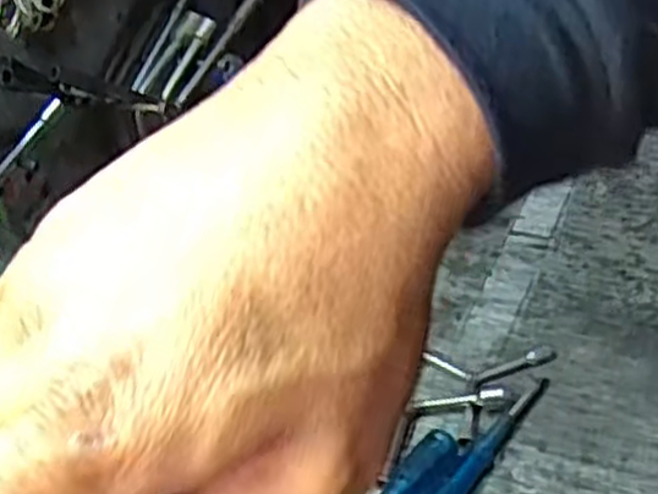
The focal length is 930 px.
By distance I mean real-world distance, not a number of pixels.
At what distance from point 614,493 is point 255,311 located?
1.786 feet

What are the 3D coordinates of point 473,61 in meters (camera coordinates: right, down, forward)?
(0.029, -0.037, 0.189)

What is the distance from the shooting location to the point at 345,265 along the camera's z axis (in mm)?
183

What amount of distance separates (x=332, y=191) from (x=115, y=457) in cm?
6.6

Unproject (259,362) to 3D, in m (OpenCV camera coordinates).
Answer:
(-0.013, 0.022, 0.178)

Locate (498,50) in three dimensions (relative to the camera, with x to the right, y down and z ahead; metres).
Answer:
(0.034, -0.040, 0.191)

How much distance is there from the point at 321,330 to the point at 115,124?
585 mm

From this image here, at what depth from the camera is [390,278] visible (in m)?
0.187

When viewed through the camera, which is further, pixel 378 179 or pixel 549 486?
pixel 549 486

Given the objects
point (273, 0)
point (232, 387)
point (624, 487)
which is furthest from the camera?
point (273, 0)

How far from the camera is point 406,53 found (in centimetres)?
19.0

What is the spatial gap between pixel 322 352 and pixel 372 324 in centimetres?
1.2

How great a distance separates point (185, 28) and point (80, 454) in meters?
0.622

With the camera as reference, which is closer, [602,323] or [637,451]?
[637,451]

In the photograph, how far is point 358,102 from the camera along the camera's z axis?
18.6cm

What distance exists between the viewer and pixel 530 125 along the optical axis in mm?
193

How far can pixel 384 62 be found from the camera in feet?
0.623

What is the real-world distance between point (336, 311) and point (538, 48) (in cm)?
6.8

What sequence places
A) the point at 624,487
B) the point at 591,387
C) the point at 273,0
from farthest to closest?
the point at 273,0 > the point at 591,387 > the point at 624,487

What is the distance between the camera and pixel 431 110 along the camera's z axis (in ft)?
0.616

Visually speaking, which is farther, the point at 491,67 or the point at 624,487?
the point at 624,487

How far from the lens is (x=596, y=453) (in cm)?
68.5

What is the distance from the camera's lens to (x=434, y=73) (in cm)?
18.8
